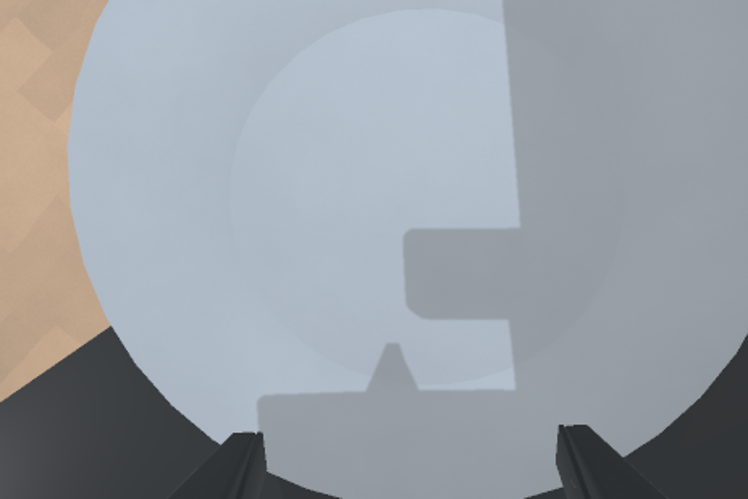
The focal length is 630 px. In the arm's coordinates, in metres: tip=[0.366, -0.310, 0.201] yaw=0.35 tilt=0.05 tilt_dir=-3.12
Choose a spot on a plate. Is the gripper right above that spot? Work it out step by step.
Plate: pixel (430, 188)
Spot straight below the gripper: (425, 193)
Gap right in the picture: about 0.003 m
Gap up in the picture: about 0.002 m
Picture right, in the arm's axes = (cos(yaw), sin(yaw)) = (cos(0.35), sin(0.35)) = (0.939, 0.343)
Picture up, in the arm's axes = (-sin(yaw), cos(yaw)) = (-0.343, 0.939)
Move = gap right * picture right + gap up * picture up = 0.003 * (0.939, 0.343) + 0.002 * (-0.343, 0.939) = (0.002, 0.003) m
Goal = tip + move = (0.366, -0.310) + (0.002, 0.003) = (0.368, -0.307) m
Length of the move = sqrt(0.002^2 + 0.003^2) = 0.004 m
Lined up (within 0.02 m)? 0.004 < 0.02, so yes
